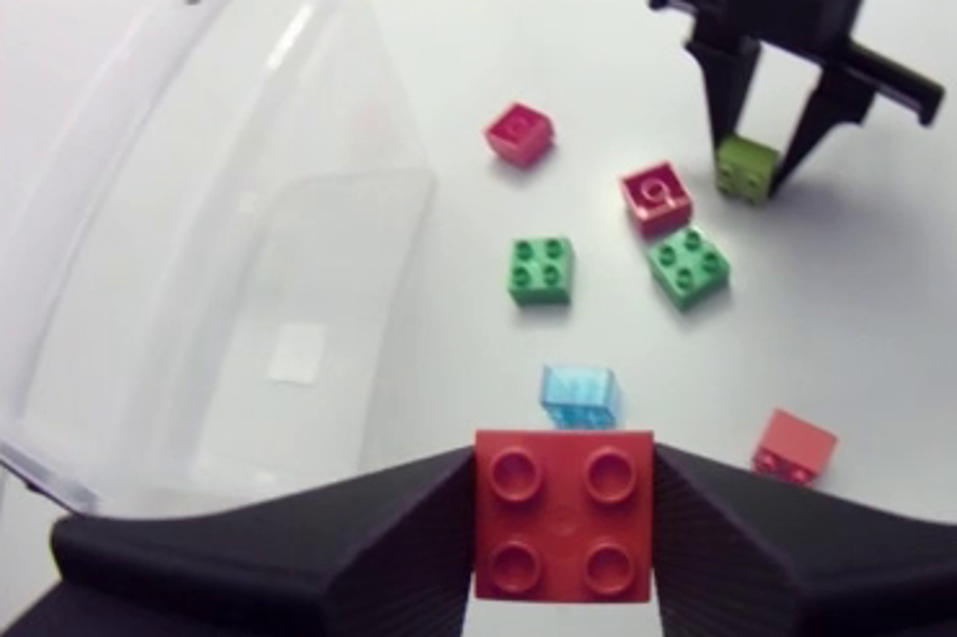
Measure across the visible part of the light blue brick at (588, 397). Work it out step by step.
True span: about 3.5 cm
Edge pixels: (541, 397), (619, 397)
Span in pixels = 619 - 541 = 78 px
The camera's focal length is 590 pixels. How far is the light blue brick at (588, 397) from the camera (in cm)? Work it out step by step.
Depth = focal length * true span / span in pixels = 590 * 3.5 / 78 = 26.5 cm
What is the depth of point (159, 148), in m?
0.298
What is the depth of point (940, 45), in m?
0.350
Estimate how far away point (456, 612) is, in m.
0.083
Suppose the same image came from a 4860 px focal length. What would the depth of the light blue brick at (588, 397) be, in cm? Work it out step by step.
Depth = focal length * true span / span in pixels = 4860 * 3.5 / 78 = 218.1 cm
